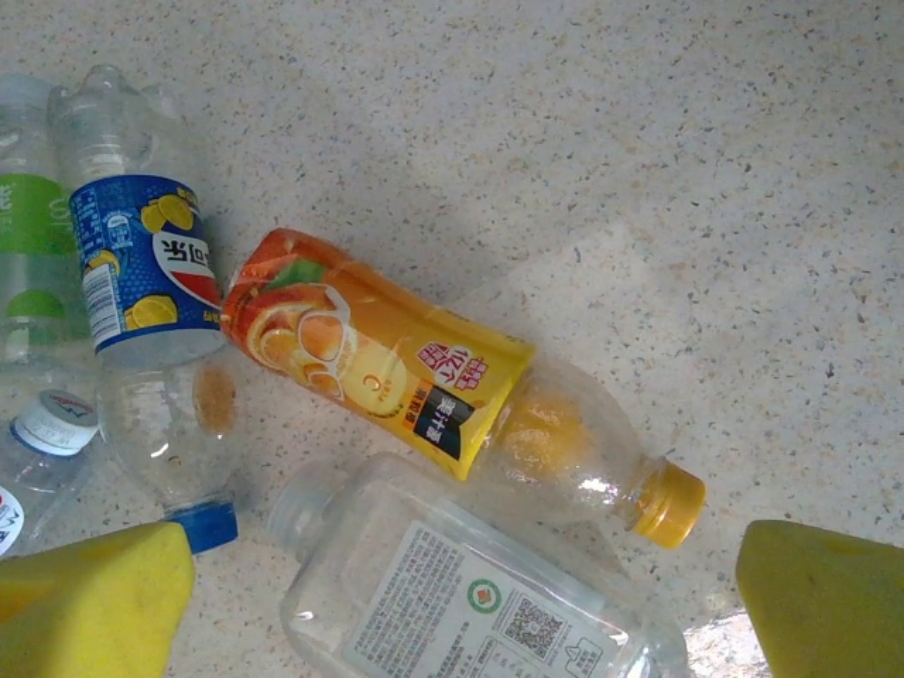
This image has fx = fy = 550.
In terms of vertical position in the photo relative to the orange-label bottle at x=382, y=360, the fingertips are further down.
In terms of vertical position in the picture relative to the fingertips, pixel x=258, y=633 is further down.
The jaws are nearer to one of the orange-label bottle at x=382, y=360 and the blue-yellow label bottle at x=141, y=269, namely the orange-label bottle.
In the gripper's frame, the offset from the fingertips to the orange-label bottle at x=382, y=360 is 3.0 cm to the left, 2.7 cm down and 11.9 cm forward.
